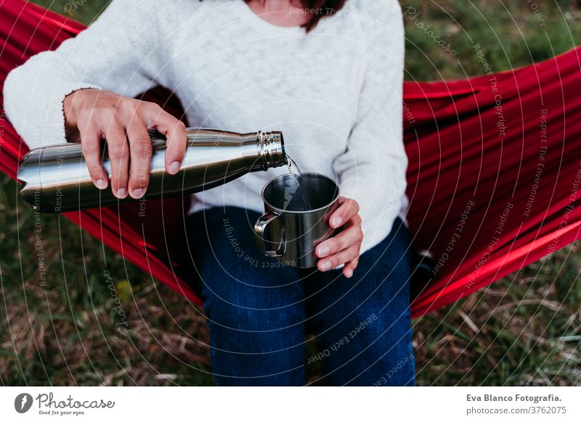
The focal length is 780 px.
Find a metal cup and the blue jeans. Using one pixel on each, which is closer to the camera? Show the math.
Metal cup: pixel (295, 218), depth ≈ 73.4 cm
Blue jeans: pixel (301, 304), depth ≈ 85.9 cm
Compare the depths: 73.4 < 85.9
Closer: metal cup
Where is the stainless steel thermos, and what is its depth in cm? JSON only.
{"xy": [197, 172], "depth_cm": 76.1}
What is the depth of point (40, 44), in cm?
92.3
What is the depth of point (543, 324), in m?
1.054
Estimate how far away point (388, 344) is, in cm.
83.1
